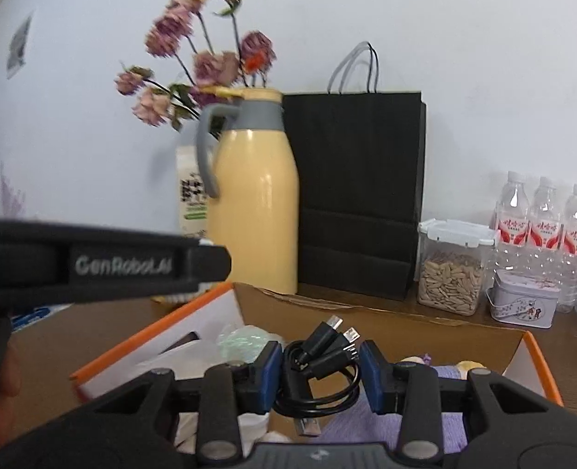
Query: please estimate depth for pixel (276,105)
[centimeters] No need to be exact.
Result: Approx. 48 centimeters.
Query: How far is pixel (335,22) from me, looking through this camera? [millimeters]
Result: Approx. 596 millimeters.
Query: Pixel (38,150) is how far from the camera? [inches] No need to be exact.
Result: Approx. 49 inches.
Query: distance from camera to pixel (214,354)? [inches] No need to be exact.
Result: Approx. 10 inches.
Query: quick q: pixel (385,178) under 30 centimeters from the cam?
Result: No.
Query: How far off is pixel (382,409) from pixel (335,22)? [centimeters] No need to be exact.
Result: Approx. 70 centimeters.
